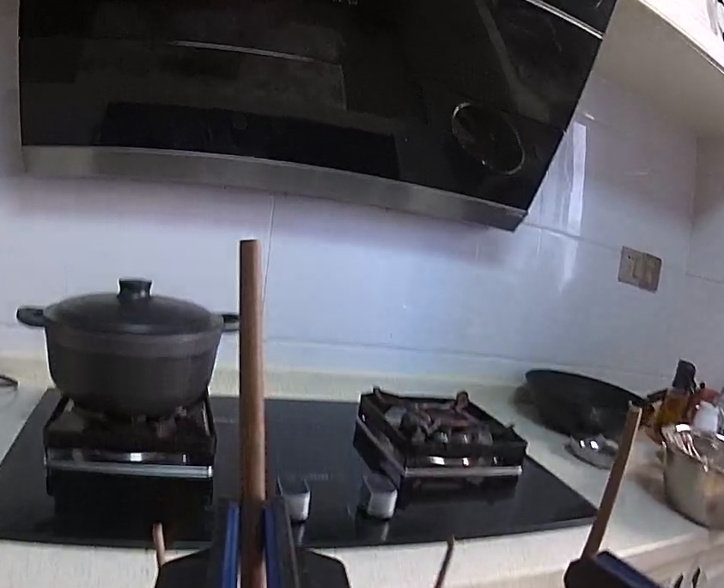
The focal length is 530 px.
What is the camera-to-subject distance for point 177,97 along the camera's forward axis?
0.713 m

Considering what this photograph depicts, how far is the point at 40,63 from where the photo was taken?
611 millimetres

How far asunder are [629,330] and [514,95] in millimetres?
773

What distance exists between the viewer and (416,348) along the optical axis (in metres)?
1.087

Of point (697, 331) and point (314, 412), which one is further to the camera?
point (697, 331)

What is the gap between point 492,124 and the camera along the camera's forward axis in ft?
2.842

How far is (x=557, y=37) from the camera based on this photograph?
0.775 meters

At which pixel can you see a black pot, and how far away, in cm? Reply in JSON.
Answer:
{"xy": [130, 353], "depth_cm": 53.7}

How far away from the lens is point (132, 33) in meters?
0.630

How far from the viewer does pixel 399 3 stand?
0.700 metres

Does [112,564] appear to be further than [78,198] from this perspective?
No

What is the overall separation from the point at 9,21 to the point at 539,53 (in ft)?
3.000

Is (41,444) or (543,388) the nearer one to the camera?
(41,444)

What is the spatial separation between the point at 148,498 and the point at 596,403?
2.824ft

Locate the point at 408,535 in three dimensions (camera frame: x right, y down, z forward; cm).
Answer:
(5.9, 26.0, 54.1)

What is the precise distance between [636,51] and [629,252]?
51.7cm

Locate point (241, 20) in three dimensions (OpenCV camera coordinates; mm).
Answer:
(-146, -392, 666)

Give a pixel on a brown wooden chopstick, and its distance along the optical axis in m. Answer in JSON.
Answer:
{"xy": [252, 421], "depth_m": 0.138}

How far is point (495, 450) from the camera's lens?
738 millimetres
